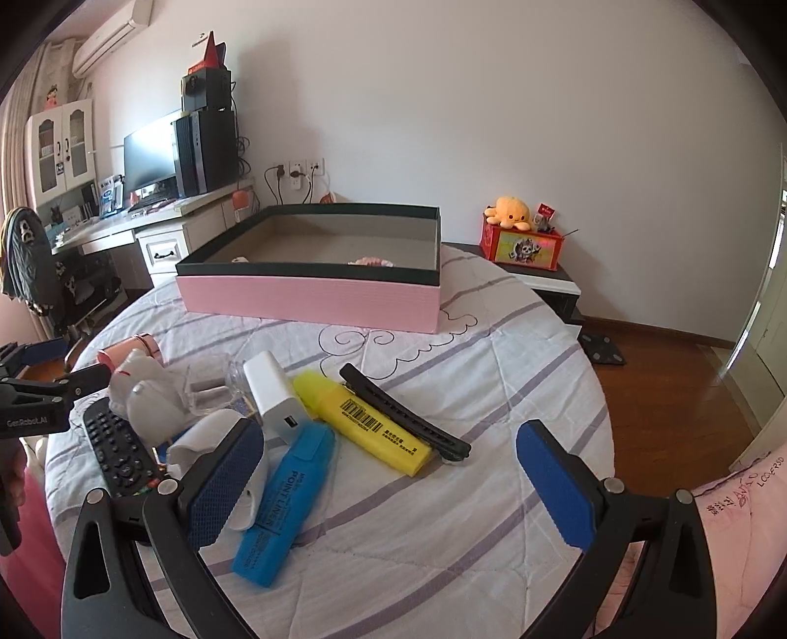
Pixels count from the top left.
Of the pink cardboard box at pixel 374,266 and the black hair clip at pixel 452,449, the pink cardboard box is taller.
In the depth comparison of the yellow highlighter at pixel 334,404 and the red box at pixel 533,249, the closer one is the yellow highlighter.
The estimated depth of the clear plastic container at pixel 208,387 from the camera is 19.8 centimeters.
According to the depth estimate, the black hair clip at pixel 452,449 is 15.5 centimeters from the camera.
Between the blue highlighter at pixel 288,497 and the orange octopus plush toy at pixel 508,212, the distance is 120.9 centimeters.
